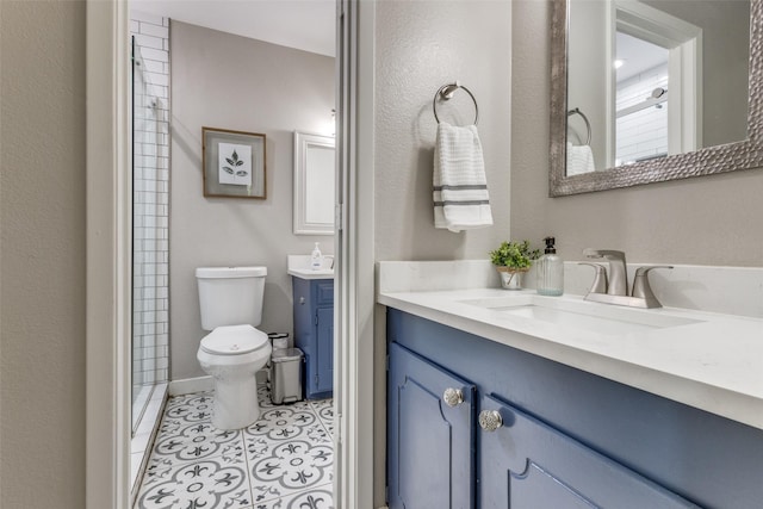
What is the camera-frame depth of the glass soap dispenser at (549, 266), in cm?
115.4
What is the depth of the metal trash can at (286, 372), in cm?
215.8
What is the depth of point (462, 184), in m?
1.191
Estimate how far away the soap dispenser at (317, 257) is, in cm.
245.1
